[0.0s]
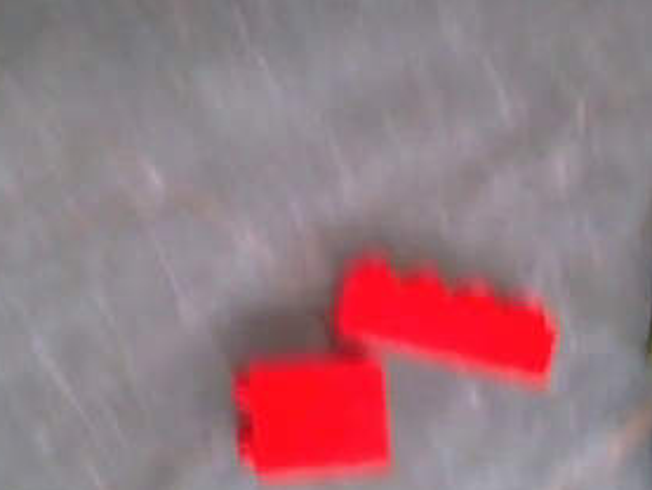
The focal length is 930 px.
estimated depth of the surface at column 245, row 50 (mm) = 297
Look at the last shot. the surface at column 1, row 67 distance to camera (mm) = 290
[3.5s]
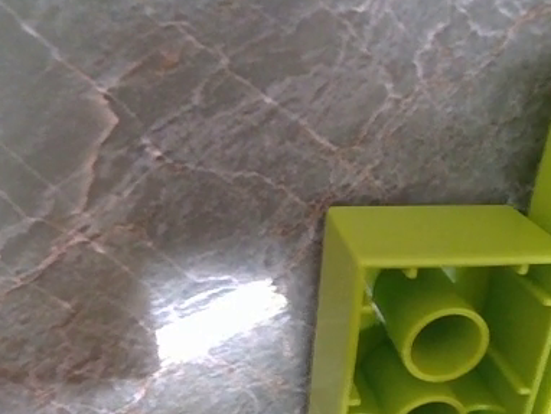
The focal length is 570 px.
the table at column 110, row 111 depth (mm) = 84
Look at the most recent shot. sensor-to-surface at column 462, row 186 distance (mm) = 97
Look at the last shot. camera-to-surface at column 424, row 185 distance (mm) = 96
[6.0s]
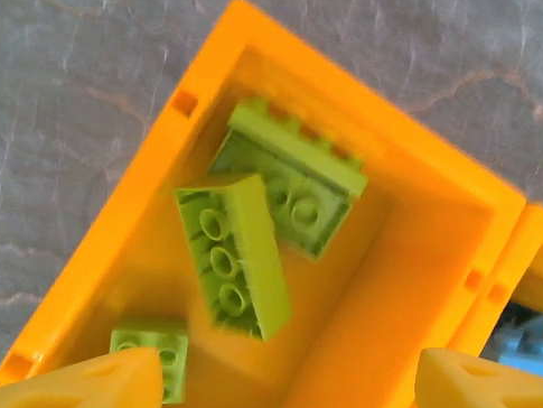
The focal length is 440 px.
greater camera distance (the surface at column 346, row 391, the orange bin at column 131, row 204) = surface at column 346, row 391
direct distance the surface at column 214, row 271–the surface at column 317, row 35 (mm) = 122
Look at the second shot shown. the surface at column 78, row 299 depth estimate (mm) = 95
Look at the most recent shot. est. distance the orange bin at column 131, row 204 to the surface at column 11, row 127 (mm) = 103
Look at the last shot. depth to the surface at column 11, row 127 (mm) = 193
